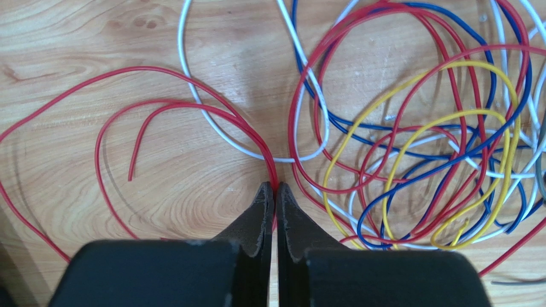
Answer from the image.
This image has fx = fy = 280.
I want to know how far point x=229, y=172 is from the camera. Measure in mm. That's 150mm.
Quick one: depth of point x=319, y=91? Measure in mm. I'd estimate 125mm.
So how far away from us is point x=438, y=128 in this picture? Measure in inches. 5.2in.
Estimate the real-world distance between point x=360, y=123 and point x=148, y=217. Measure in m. approx 0.131m
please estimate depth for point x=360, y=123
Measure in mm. Estimated at 137mm.
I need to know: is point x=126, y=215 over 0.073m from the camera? Yes
